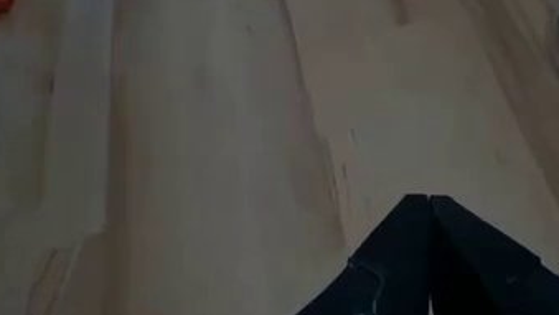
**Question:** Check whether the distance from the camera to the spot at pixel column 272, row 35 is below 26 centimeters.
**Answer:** No.

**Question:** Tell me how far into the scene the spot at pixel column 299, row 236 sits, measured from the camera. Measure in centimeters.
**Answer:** About 29.8 centimeters.

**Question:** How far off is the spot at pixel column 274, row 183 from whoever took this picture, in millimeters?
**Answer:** About 320 millimeters.

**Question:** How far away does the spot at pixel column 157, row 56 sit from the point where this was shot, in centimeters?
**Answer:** About 41.1 centimeters.

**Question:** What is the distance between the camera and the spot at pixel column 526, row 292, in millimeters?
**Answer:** About 62 millimeters.

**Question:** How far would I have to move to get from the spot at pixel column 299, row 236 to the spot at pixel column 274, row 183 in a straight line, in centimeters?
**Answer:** About 3.8 centimeters.

